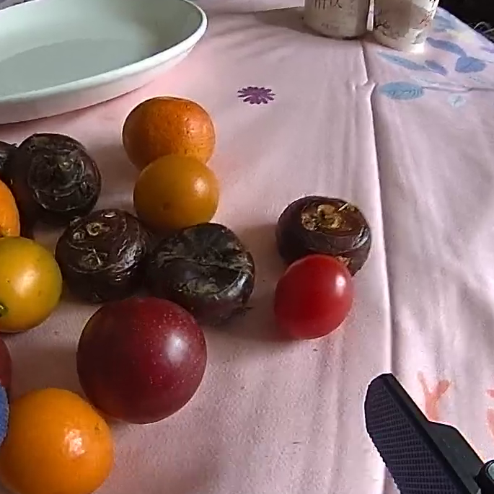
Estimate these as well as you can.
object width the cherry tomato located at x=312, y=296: 2.9 cm
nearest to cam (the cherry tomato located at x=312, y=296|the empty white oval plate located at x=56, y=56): The cherry tomato
